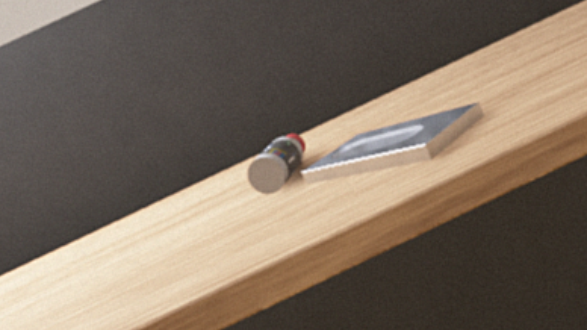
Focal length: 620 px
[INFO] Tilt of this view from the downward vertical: 80°
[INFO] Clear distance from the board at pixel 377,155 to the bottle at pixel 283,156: 31 millimetres
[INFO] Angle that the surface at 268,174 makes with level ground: 90°
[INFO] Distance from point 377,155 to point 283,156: 156 millimetres
